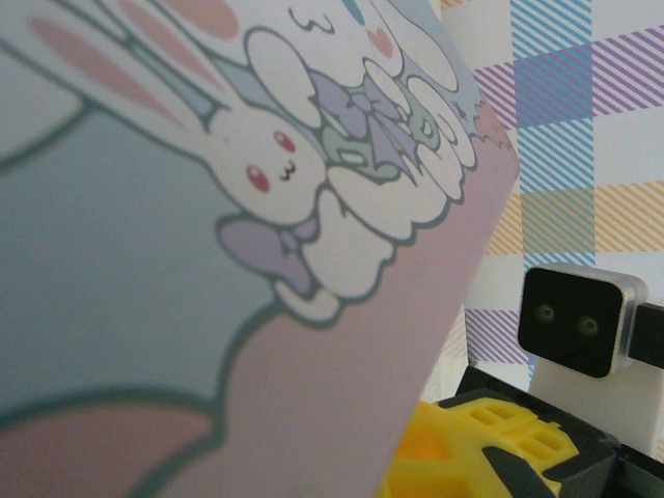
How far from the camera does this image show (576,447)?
0.471ft

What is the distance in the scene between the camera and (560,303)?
17.6 centimetres

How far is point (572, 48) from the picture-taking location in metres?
0.50

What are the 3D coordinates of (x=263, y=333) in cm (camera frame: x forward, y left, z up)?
(5.0, 0.8, -1.0)

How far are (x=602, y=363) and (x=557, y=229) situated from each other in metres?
0.45

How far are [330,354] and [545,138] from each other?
1.936 feet

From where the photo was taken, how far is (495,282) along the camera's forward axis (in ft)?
2.02

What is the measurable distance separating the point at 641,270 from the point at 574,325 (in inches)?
18.21

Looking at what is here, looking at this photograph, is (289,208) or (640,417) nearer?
(289,208)

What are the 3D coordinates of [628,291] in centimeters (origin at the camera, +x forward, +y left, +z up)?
(16.0, -12.0, -1.6)

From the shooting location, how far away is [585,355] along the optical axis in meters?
0.17

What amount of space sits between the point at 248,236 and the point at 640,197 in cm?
60.8

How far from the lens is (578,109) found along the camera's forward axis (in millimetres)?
515

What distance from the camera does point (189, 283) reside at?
0.155 feet

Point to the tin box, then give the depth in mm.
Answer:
(156, 259), 46 mm

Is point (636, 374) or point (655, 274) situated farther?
point (655, 274)

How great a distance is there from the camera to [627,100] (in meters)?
0.49
